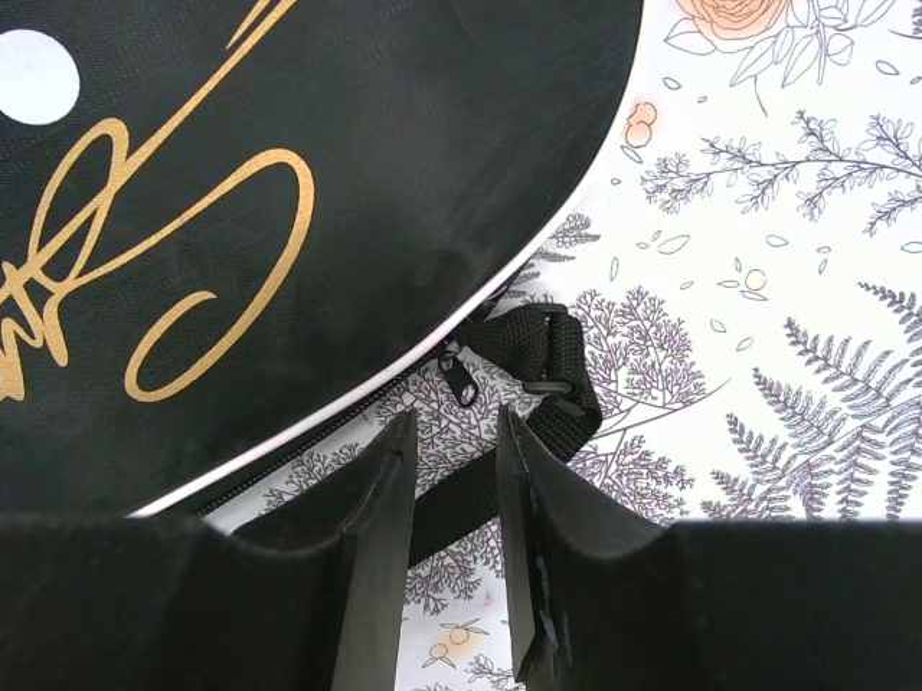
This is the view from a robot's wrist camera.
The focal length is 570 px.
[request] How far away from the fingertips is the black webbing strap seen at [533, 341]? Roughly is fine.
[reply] 3 cm
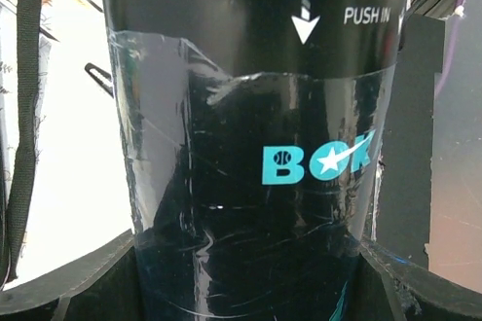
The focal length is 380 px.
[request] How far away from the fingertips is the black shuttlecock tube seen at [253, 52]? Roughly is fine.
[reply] 10 cm
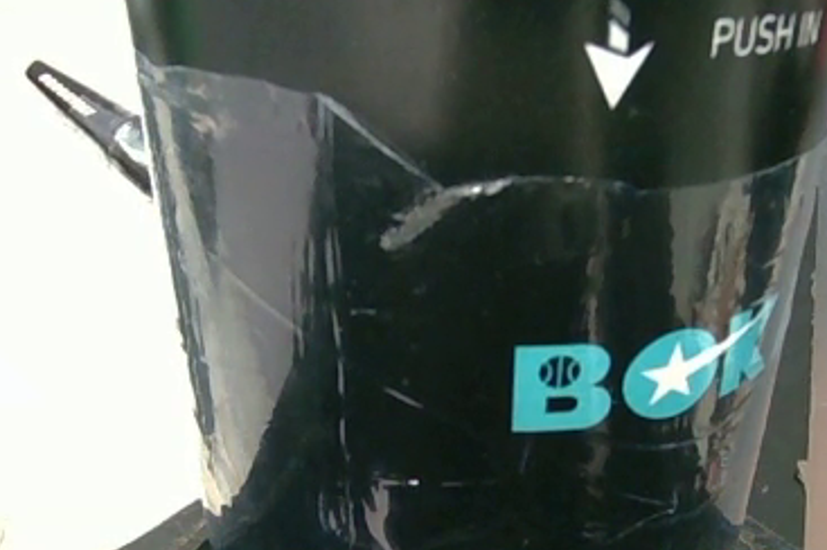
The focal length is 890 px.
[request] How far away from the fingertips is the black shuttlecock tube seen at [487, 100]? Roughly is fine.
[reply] 10 cm
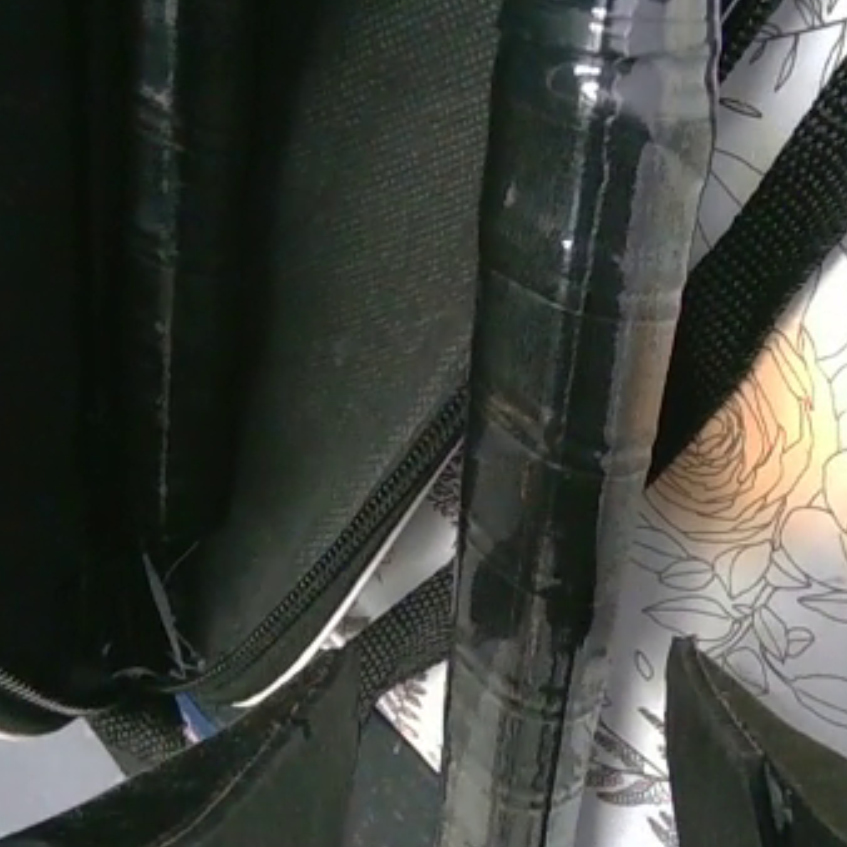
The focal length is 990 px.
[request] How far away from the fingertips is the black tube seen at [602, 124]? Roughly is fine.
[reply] 8 cm
